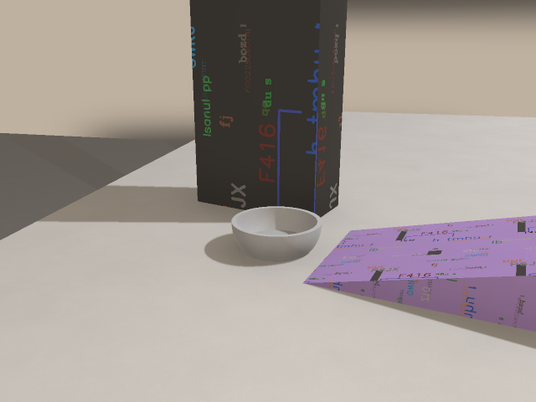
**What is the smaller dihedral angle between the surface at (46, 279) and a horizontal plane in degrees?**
0

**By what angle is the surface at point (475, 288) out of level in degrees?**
90

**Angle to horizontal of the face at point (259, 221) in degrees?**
74

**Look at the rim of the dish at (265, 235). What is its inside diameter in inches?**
2

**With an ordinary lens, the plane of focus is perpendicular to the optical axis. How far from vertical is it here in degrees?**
17

